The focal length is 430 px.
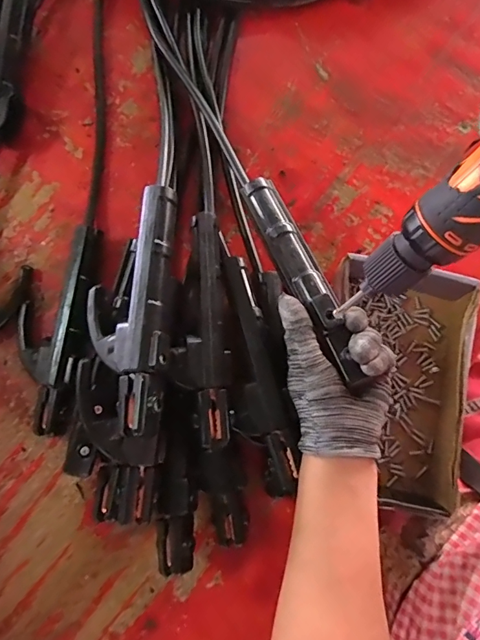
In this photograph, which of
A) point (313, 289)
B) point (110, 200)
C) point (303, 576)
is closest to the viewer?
point (303, 576)

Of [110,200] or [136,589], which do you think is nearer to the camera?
[136,589]

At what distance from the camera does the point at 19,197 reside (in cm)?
44.3

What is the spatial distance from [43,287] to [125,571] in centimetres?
27.8

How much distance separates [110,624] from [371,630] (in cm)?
23.1

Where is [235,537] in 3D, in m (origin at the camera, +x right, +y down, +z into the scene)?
(-0.003, 0.184, 0.365)

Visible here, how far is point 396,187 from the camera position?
0.441 m

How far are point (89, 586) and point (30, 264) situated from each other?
0.304 m

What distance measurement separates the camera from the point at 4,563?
374mm

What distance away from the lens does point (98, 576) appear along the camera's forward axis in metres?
0.379

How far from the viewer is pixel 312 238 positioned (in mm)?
431

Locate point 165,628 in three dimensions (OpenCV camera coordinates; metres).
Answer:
(-0.064, 0.265, 0.372)

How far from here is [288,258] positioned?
13.97 inches

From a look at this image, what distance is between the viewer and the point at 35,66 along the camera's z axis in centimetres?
47.3

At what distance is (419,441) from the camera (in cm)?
39.2

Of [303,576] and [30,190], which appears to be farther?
[30,190]

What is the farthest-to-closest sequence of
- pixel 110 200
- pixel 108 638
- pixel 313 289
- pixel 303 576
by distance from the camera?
pixel 110 200 > pixel 108 638 > pixel 313 289 > pixel 303 576

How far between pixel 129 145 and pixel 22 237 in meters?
0.149

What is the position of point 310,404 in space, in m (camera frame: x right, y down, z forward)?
(0.050, 0.060, 0.306)

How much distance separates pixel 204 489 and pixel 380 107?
0.429m

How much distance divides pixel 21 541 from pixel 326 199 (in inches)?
16.95

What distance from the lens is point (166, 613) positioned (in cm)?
37.6
